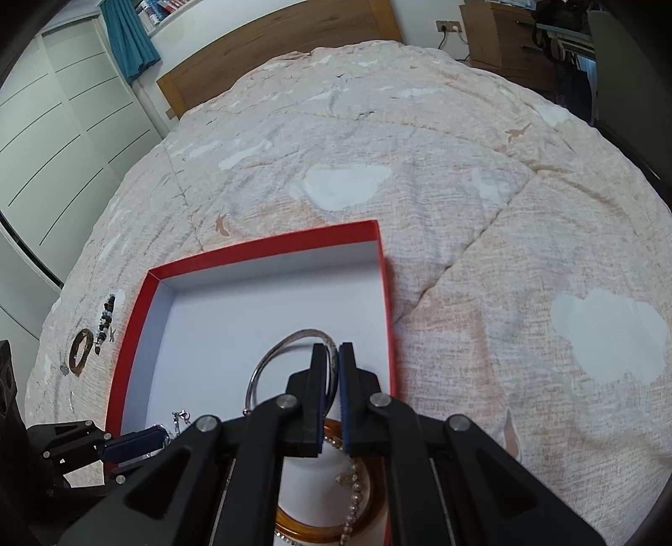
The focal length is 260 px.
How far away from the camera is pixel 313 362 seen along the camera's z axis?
0.336 feet

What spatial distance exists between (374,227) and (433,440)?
0.116m

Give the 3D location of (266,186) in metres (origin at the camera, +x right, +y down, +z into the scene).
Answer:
(-0.079, -0.117, 0.291)

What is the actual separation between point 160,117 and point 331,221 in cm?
212.5

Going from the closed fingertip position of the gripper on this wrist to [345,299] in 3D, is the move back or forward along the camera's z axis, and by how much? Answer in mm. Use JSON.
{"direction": "forward", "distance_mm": 34}

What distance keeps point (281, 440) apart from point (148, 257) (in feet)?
1.116

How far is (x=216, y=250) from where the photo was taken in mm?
173

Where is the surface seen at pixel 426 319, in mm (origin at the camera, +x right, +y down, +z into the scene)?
(53, 20, 138)

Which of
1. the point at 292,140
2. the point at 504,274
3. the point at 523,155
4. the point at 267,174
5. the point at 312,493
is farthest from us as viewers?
the point at 292,140

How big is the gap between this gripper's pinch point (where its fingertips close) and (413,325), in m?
0.048

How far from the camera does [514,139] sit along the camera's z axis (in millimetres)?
202

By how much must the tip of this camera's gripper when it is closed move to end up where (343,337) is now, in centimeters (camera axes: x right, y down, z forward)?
(0.6, -0.5, 2.1)

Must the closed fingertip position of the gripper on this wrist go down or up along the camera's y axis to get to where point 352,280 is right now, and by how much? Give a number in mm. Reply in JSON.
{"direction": "up", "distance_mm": 38}

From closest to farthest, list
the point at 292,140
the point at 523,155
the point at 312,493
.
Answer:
the point at 312,493
the point at 523,155
the point at 292,140

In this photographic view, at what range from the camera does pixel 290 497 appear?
10.3cm

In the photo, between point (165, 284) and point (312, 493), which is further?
point (165, 284)

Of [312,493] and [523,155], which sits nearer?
[312,493]

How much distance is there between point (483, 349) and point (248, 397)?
136 millimetres

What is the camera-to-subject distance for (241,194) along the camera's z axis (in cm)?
29.5

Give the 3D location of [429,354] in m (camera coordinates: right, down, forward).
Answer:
(0.051, 0.037, 0.126)

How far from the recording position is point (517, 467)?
0.136 ft

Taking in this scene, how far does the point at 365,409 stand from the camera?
0.252 ft

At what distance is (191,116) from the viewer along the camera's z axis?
3.479 feet

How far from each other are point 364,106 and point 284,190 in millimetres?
281

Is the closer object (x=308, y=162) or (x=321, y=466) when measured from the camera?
(x=321, y=466)

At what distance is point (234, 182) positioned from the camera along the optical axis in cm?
32.9

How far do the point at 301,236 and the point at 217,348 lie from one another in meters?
0.100
